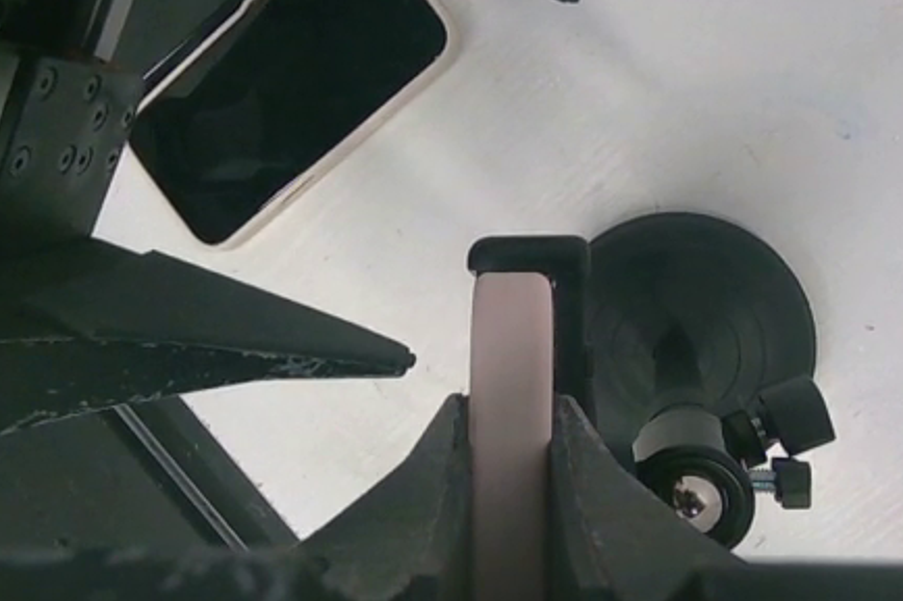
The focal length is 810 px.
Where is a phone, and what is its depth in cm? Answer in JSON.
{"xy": [340, 36], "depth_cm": 33.8}
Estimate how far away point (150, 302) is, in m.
0.151
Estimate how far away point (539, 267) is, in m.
0.163
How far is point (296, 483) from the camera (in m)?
0.379
